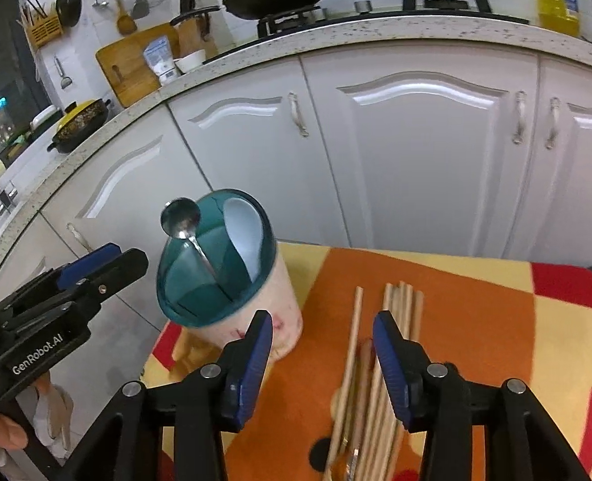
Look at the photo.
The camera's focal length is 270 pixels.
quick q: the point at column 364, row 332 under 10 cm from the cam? No.
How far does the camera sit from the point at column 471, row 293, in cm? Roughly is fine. 25 cm.
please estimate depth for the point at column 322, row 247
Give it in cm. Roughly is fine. 36 cm.
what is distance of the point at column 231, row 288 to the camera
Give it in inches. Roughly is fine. 10 in.
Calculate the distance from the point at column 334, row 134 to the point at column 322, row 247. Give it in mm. 308 mm.
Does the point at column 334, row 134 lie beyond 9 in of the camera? Yes.
